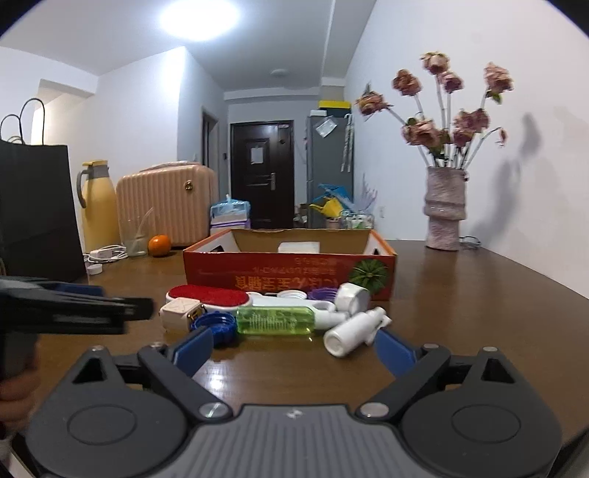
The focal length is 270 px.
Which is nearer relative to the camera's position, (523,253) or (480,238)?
(523,253)

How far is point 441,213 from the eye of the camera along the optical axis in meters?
0.673

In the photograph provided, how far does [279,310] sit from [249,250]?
0.340 meters

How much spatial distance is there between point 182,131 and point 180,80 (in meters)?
0.641

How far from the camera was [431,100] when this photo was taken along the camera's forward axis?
1020mm

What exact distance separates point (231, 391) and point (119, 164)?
3389 mm

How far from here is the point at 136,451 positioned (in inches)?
1.46

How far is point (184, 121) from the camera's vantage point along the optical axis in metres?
2.690

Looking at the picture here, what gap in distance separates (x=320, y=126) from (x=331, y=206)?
3.423 feet

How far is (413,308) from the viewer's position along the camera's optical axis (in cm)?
37.0

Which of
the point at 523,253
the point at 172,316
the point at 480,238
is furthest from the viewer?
the point at 480,238

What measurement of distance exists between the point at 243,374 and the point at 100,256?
0.613 metres

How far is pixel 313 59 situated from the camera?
2918mm

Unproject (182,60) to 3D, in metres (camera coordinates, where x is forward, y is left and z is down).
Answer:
(2.296, 1.305, -2.361)

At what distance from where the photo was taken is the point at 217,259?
403 mm

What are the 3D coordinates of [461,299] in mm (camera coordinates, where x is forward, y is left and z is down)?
(389, -273, 56)

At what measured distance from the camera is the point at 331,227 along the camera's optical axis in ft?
9.505

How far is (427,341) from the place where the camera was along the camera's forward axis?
0.285 metres

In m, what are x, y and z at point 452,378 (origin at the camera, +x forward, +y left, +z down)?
(0.079, -0.055, 0.040)

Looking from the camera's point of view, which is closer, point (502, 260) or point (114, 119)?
point (502, 260)

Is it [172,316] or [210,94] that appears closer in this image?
[172,316]

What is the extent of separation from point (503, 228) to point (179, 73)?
3.303 meters

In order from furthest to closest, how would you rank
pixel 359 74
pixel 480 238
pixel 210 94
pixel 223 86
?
1. pixel 223 86
2. pixel 210 94
3. pixel 359 74
4. pixel 480 238
